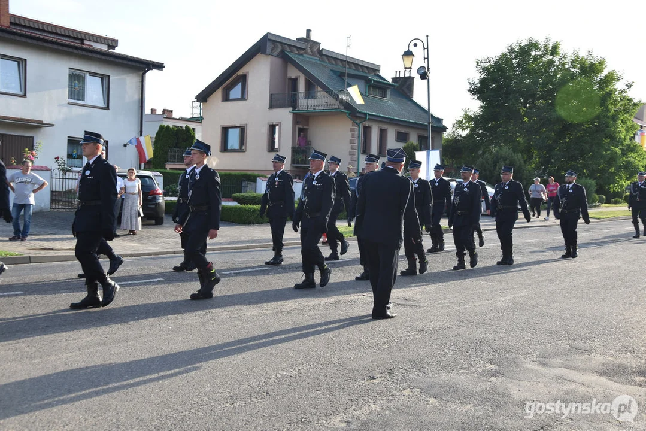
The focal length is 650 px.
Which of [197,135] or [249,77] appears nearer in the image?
[249,77]

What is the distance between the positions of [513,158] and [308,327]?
30.0 m

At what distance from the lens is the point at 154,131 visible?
180 ft

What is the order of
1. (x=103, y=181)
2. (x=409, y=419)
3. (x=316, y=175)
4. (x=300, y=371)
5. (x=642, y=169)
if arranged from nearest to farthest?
(x=409, y=419) → (x=300, y=371) → (x=103, y=181) → (x=316, y=175) → (x=642, y=169)

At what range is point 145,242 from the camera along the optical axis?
14266 millimetres

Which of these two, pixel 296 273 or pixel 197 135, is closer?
pixel 296 273

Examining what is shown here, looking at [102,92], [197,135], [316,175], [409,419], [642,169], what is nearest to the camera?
[409,419]

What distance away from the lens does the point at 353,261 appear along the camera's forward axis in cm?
1225

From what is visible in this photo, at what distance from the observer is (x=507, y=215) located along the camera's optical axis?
12555 mm

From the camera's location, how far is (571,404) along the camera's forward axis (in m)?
4.34

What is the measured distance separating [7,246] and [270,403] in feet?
32.6

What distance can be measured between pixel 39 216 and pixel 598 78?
1492 inches

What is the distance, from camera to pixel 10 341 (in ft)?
18.2

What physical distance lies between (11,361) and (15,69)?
73.5 feet

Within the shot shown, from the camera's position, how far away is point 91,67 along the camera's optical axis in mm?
26469

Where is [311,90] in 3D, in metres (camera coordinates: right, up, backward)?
(-0.69, 7.23, -37.25)

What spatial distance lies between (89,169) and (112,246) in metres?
6.67

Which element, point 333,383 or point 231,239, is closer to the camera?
point 333,383

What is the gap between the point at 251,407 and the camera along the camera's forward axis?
4129 millimetres

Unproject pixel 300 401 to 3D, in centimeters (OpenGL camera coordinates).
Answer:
(-15, -123, -428)

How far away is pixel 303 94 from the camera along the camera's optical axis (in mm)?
37062

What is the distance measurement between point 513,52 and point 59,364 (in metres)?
45.0

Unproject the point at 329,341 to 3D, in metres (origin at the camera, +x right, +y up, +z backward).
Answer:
(0.06, -1.15, -5.90)
